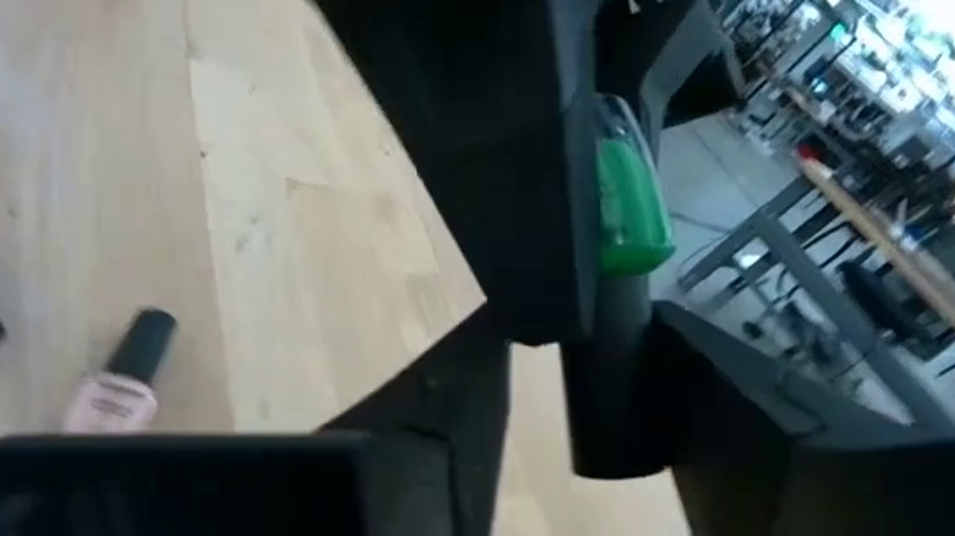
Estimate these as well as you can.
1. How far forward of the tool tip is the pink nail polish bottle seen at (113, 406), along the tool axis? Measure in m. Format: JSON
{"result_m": 0.060}
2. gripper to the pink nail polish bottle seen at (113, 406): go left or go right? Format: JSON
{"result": "left"}
